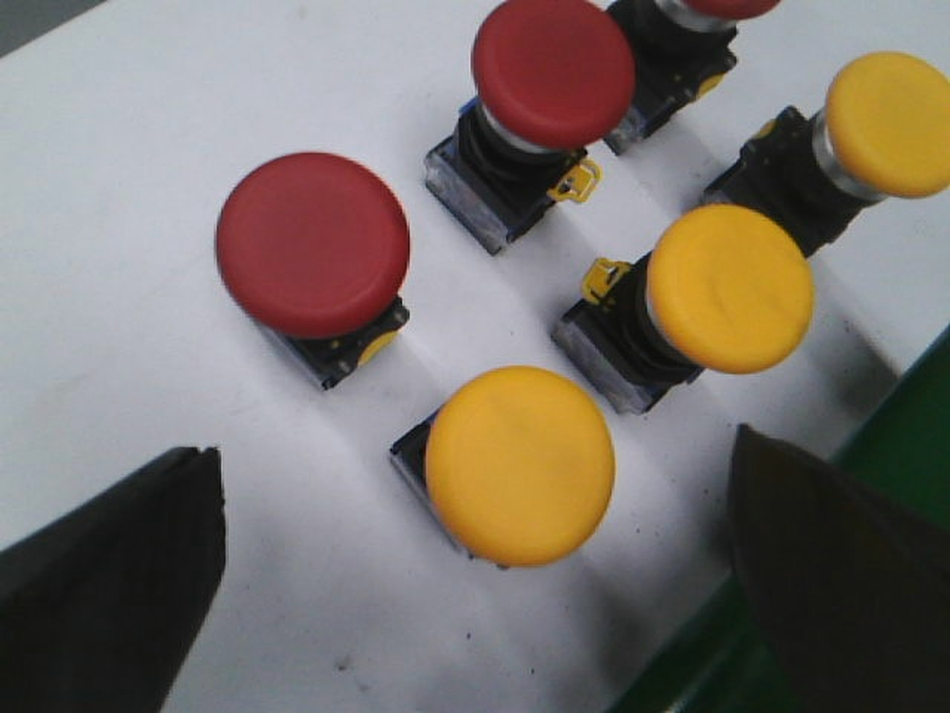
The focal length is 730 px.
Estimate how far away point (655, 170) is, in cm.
25.0
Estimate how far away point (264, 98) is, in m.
0.23
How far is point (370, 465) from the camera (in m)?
0.21
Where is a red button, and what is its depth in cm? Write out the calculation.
Position in the image: (312, 229)
Endpoints: (217, 245), (408, 245)
Size in pixels = 408 - 217 = 191 px
Physical size: about 3.7 cm
Depth = focal length * physical size / size in pixels = 730 * 3.7 / 191 = 14.1 cm
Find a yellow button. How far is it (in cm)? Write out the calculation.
Position in the image: (520, 452)
Endpoints: (520, 367), (520, 565)
Size in pixels = 565 - 367 = 198 px
Physical size: about 3.8 cm
Depth = focal length * physical size / size in pixels = 730 * 3.8 / 198 = 14.0 cm
